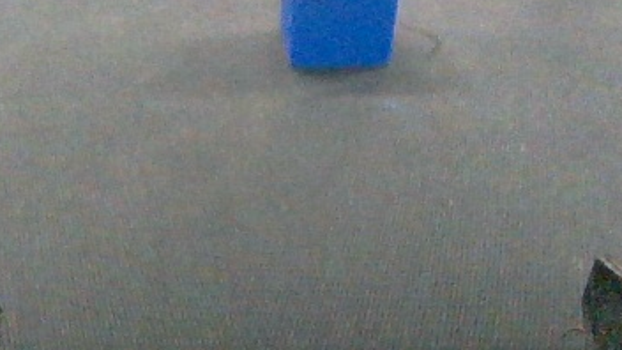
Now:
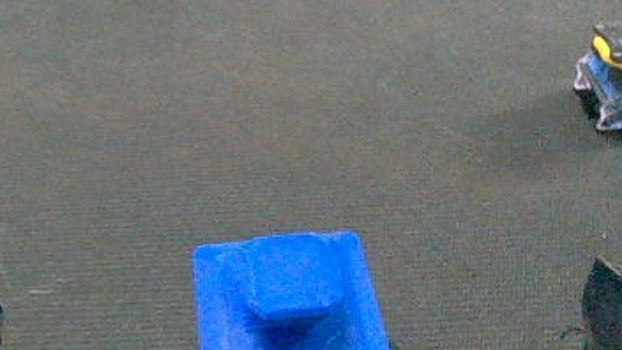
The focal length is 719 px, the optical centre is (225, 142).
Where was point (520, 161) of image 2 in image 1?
out of view
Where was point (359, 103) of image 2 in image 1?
out of view
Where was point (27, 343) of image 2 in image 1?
[156, 22]
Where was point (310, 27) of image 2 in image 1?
out of view
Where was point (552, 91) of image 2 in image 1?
out of view
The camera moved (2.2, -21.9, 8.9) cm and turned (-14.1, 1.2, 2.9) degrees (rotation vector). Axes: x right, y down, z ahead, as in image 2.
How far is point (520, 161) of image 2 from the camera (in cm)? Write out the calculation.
Same point in image 1: out of view, so can't triangulate
Depth by eye ≈ 30.1 cm
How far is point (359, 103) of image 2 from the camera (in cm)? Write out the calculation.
Same point in image 1: out of view, so can't triangulate
Depth by eye ≈ 33.1 cm
